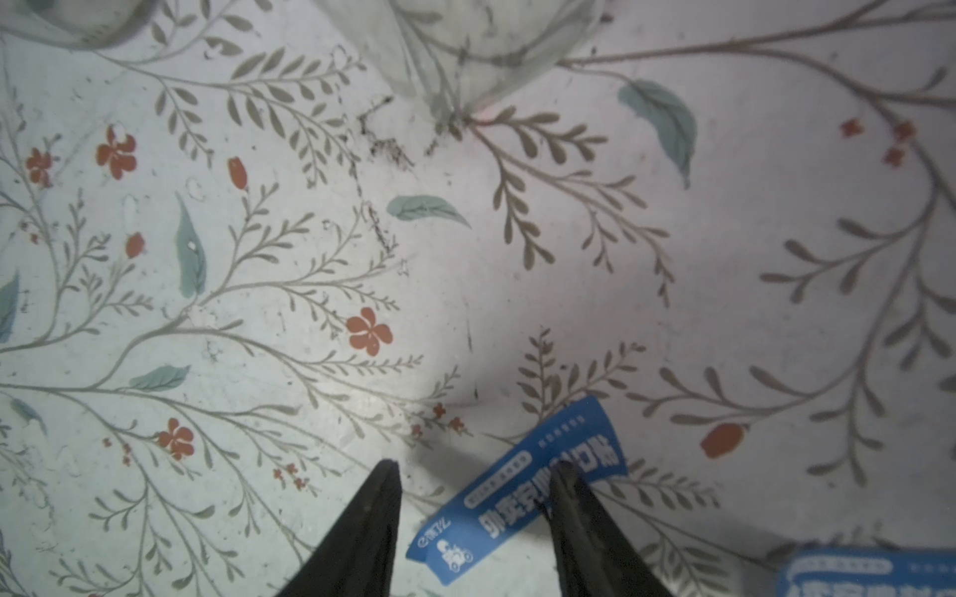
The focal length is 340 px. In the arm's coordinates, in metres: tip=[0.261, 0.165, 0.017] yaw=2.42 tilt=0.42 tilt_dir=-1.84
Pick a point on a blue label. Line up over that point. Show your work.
Blue label: at (512, 496)
Going straight down, the gripper lands at: (480, 467)
Offset right in the image ≈ 0.009 m
Offset up in the image ≈ -0.008 m
Image right, in the arm's axes = (cos(yaw), sin(yaw)) = (cos(2.42), sin(2.42)) = (-0.751, 0.661)
Image up, in the arm's axes = (-sin(yaw), cos(yaw)) = (-0.661, -0.751)
Move = offset right * image right + offset up * image up = 0.009 * (-0.751, 0.661) + (-0.008) * (-0.661, -0.751) = (-0.001, 0.012) m
Goal = tip + move = (0.261, 0.165) + (-0.001, 0.012) = (0.260, 0.177) m
Distance to move = sqrt((-0.001)^2 + 0.012^2) = 0.012 m
Lined up before moving (within 0.02 m)? 0.012 < 0.02, so yes
